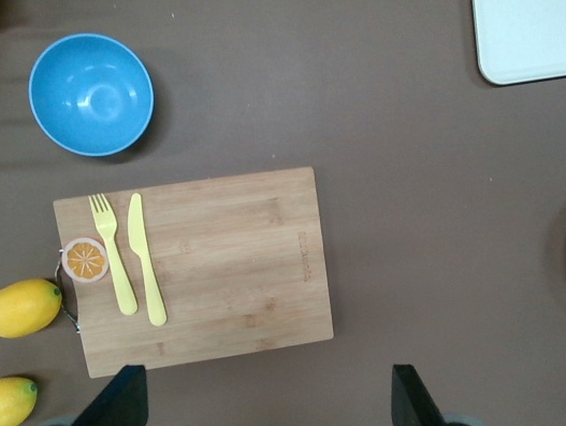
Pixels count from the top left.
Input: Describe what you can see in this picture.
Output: A wooden board lies on a plain grey-brown surface, with a fork, a knife and a small orange-slice piece on it. Around it are a round bowl, two lemons at the left edge and part of a pale rectangular item in the top right corner. Two dark gripper fingers show at the bottom of the view.
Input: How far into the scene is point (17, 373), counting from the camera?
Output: 55.8 cm.
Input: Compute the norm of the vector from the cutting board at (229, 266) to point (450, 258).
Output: 31.1 cm.
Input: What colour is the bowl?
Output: The bowl is blue.
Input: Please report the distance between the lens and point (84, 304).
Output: 54.3 cm.
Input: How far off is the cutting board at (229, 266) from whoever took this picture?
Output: 55.2 cm.
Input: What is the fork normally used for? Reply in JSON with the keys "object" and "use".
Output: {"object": "fork", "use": "picking up and eating food"}
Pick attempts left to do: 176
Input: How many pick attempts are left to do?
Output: There are 176 pick attempts left to do.
